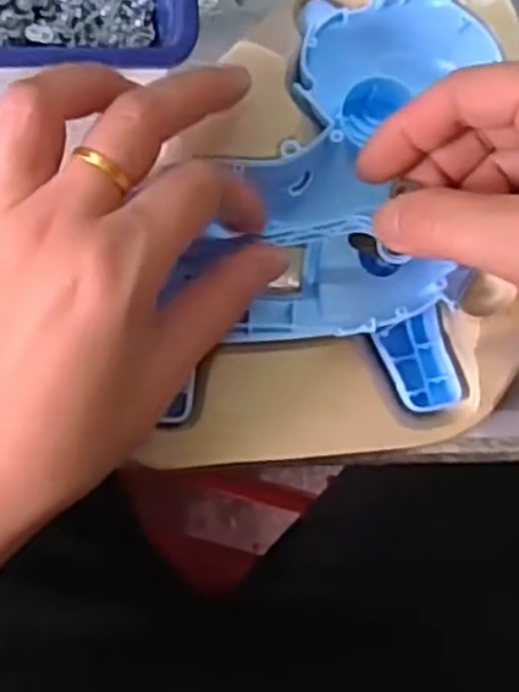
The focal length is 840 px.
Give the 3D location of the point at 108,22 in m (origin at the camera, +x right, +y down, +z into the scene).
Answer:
(-0.059, -0.126, 0.313)

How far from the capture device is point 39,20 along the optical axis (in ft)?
1.036

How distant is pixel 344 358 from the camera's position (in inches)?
11.90

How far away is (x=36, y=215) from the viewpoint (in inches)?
9.03

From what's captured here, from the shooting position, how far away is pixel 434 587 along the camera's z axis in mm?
513

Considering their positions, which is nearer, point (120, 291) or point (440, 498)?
point (120, 291)

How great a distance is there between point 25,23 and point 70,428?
0.173m

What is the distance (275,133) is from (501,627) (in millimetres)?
345

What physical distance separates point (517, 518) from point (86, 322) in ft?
1.175

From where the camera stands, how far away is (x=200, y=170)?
0.239 m

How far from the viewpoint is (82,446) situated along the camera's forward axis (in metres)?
0.239

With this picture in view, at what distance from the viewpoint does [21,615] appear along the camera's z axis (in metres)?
0.439

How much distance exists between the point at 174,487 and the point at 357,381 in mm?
750

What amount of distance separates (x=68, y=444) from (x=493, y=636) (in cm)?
35.5

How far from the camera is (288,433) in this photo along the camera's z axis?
1.002ft

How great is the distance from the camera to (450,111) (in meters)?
0.252

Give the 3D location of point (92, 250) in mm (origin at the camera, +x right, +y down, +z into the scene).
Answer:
(-44, -26, 221)

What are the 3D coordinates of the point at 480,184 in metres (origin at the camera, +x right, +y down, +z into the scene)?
(0.073, -0.054, 0.276)
